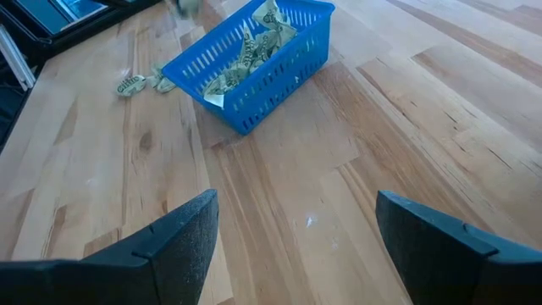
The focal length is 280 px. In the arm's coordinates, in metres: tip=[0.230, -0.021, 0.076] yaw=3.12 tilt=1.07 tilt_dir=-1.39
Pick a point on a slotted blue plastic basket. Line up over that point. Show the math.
Slotted blue plastic basket: at (251, 101)
Spot straight below the gripper: (343, 267)
Offset right in the image ≈ -0.057 m
Offset up in the image ≈ 0.144 m
Image right, in the arm's axes = (cos(yaw), sin(yaw)) = (cos(3.12), sin(3.12)) = (-1.000, 0.022)
Image up, in the arm's axes = (-sin(yaw), cos(yaw)) = (-0.022, -1.000)
Move = offset right × image right + offset up × image up = -0.057 × (-1.000, 0.022) + 0.144 × (-0.022, -1.000) = (0.054, -0.145) m
Goal = tip + move = (0.230, -0.021) + (0.054, -0.145) = (0.284, -0.166) m
Length of the move = √(0.054² + (-0.145)²) = 0.155 m
Lined up before the move (within 0.02 m)? 0.155 ≥ 0.02, so no
